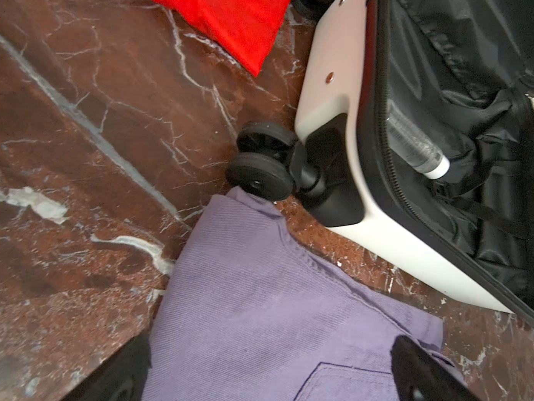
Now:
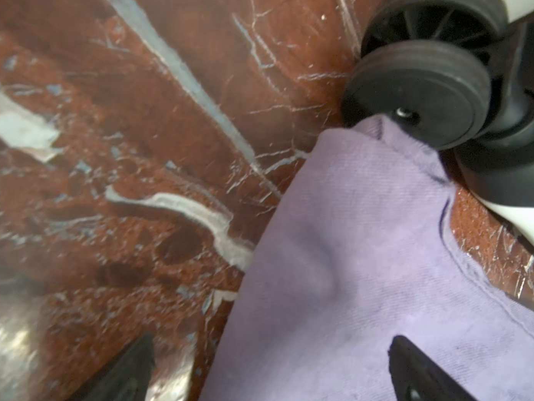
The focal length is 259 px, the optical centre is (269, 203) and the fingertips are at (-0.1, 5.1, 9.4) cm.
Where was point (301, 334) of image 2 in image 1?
[203, 309]
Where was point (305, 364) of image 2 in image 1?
[208, 327]
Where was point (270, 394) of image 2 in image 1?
[186, 346]
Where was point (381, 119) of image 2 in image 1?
[237, 189]
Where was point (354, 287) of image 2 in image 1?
[236, 280]
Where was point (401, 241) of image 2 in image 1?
[259, 251]
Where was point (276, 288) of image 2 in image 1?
[187, 283]
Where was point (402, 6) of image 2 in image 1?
[246, 133]
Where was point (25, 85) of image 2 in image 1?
[51, 188]
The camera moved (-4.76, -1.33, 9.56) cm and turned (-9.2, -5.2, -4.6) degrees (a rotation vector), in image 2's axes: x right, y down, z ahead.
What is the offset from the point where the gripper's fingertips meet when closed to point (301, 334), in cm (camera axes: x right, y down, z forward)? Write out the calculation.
Same point in image 1: (203, 309)
Lens distortion: small
Corrected for the turn = (203, 309) rotated by (9.2, 5.2, 4.6) degrees = (224, 257)
Shift in x = 224 − 301 = -77 px
Pixels from centre = 224 − 269 = -45 px
Depth = (focal length × move right − pixels from centre × move ahead) ÷ shift = (259 × (-4.76) − (-45) × 9.56) ÷ (-77) = (-1232.84 − (-430.2)) ÷ (-77) = -802.64 ÷ (-77) = 10.4 cm
Right of the camera ≈ 1.3 cm
Down from the camera ≈ 4.9 cm
From the fingertips = (right, down, depth) − fingertips = (1.3, 4.9, 10.4) − (-0.1, 5.1, 9.4) = (1.4, -0.2, 1.0) cm
Is that point where the fingertips would close? maybe
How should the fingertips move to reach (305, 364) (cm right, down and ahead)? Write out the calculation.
Same point in image 1: (208, 327)
Lens distortion: small
Corrected for the turn = (208, 327) rotated by (9.2, 5.2, 4.6) degrees = (228, 274)
Shift in y = 274 − 364 = -90 px
Pixels from centre = 274 − 203 = 71 px
Depth = (focal length × move down − pixels from centre × move ahead) ÷ shift = (259 × (-1.33) − 71 × 9.56) ÷ (-90) = (-344.47 − 678.76) ÷ (-90) = -1023.23 ÷ (-90) = 11.4 cm
Right of the camera ≈ 1.6 cm
Down from the camera ≈ 6.7 cm
From the fingertips = (right, down, depth) − fingertips = (1.6, 6.7, 11.4) − (-0.1, 5.1, 9.4) = (1.7, 1.6, 2.0) cm
Is that point where the fingertips would close? no
